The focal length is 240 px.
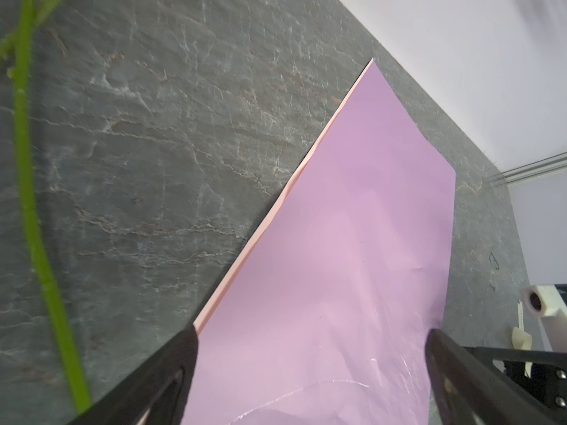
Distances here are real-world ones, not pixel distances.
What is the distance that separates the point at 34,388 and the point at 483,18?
64.9 cm

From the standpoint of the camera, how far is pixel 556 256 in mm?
566

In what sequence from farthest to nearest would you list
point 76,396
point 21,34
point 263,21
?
point 263,21
point 21,34
point 76,396

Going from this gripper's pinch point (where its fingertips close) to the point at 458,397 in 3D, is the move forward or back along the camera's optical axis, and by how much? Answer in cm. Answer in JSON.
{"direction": "back", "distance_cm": 3.3}

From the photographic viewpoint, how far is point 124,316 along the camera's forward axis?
148 millimetres

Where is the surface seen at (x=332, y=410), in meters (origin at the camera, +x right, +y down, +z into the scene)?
(0.042, 0.154, 0.199)

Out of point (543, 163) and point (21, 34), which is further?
point (543, 163)

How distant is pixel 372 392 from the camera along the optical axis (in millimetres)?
224

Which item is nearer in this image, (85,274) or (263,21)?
(85,274)

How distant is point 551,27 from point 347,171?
47.4 centimetres

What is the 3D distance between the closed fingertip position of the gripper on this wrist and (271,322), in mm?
102

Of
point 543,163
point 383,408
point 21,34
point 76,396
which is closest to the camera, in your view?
point 76,396

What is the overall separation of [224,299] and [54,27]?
198 mm

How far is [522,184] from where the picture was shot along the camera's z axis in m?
0.664

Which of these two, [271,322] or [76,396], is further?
[271,322]

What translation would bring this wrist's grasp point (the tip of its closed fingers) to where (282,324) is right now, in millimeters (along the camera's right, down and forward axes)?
(-8, 35, 100)

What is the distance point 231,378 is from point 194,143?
6.34 inches

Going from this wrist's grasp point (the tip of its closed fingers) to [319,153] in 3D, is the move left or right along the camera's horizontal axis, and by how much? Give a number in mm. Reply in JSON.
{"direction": "right", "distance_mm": 33}

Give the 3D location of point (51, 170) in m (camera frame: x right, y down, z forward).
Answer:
(-0.130, -0.023, 0.147)

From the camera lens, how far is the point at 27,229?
0.449ft

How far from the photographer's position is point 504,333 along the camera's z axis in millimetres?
409

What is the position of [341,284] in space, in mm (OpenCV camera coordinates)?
(58, 66, 234)

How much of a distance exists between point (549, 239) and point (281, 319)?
0.823m

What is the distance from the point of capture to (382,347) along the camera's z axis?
0.795ft

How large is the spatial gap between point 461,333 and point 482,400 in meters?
0.367

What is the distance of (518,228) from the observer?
64.3cm

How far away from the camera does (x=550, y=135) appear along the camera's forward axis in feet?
1.823
